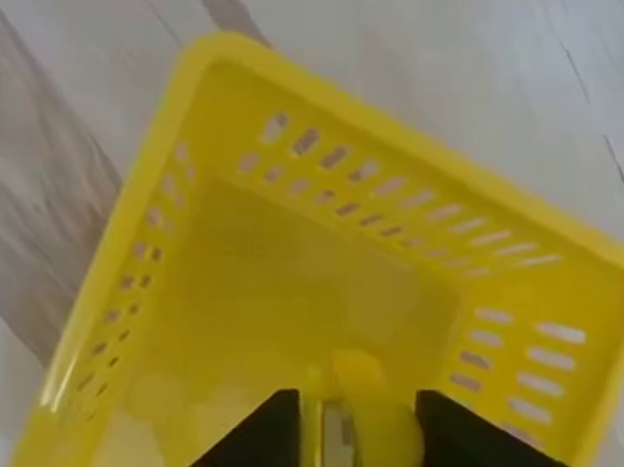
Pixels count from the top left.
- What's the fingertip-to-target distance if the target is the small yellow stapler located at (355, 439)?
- 0.015 m
